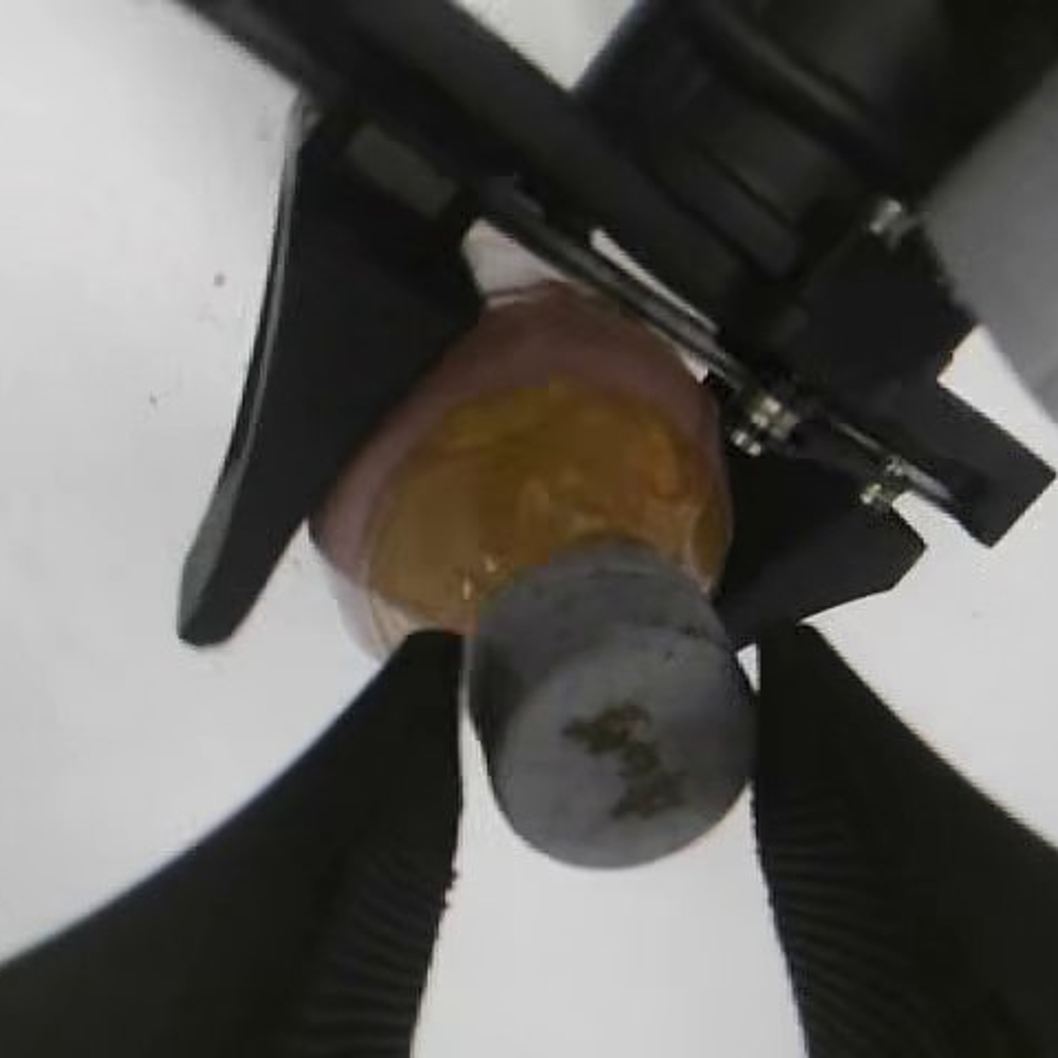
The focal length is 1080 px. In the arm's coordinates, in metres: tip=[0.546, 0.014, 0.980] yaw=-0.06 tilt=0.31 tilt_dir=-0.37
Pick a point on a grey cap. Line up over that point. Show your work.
Grey cap: at (613, 717)
Where the gripper would land: (614, 715)
Offset right in the picture ≈ -0.005 m
Offset up in the picture ≈ 0.013 m
Picture right, in the arm's axes = (cos(yaw), sin(yaw)) = (cos(-0.06), sin(-0.06)) = (0.998, -0.060)
Picture up, in the arm's axes = (-sin(yaw), cos(yaw)) = (0.060, 0.998)
Move = offset right × picture right + offset up × picture up = -0.005 × (0.998, -0.060) + 0.013 × (0.060, 0.998) = (-0.004, 0.013) m
Target = tip + move = (0.546, 0.014) + (-0.004, 0.013) = (0.542, 0.027) m
Distance to move = √((-0.004)² + 0.013²) = 0.014 m
Already lined up (within 0.02 m)? 0.014 < 0.02, so yes
